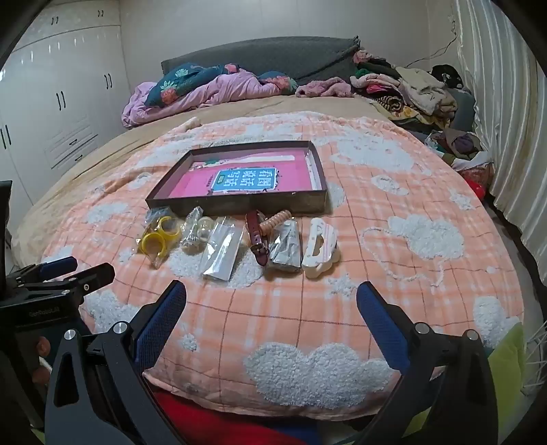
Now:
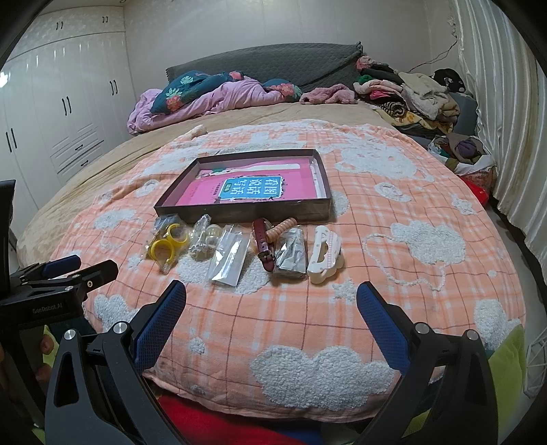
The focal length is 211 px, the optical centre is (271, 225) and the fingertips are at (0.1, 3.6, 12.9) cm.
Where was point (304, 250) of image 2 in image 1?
[299, 243]
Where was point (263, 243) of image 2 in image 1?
[256, 236]
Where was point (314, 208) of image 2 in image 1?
[309, 200]
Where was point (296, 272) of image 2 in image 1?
[290, 266]
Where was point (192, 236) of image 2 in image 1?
[184, 229]
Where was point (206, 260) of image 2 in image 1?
[198, 253]
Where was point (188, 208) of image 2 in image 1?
[181, 200]
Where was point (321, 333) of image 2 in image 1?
[317, 329]
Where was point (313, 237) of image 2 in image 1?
[308, 230]
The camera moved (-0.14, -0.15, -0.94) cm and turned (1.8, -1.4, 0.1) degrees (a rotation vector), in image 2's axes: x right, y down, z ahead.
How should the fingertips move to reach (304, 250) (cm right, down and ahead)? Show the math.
Same point in image 1: (299, 243)
Lens distortion: small
Corrected for the turn = (299, 243) rotated by (-1.8, 1.4, -0.1) degrees = (304, 250)
Disparity in x = 304 - 304 = 0 px, too small to triangulate
Depth by eye ~ 27.0 cm
Right of the camera = (x - centre x) * depth / focal length = (304 - 271) * 27.0 / 211 = 4.2 cm
Down from the camera = (y - centre y) * depth / focal length = (250 - 225) * 27.0 / 211 = 3.2 cm
From the fingertips = (right, down, depth) - fingertips = (4.2, 3.2, 27.0) - (0.1, 3.6, 12.9) = (4.1, -0.4, 14.1) cm
Would the fingertips close on that exact spot? no
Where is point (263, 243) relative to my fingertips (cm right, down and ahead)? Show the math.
Same point in image 1: (256, 236)
Lens distortion: small
Corrected for the turn = (256, 236) rotated by (-1.8, 1.4, -0.1) degrees = (261, 243)
Disparity in x = 261 - 263 = -2 px, too small to triangulate
Depth by eye ~ 26.1 cm
Right of the camera = (x - centre x) * depth / focal length = (263 - 271) * 26.1 / 211 = -1.0 cm
Down from the camera = (y - centre y) * depth / focal length = (243 - 225) * 26.1 / 211 = 2.2 cm
From the fingertips = (right, down, depth) - fingertips = (-1.0, 2.2, 26.1) - (0.1, 3.6, 12.9) = (-1.1, -1.4, 13.2) cm
Would the fingertips close on that exact spot? no
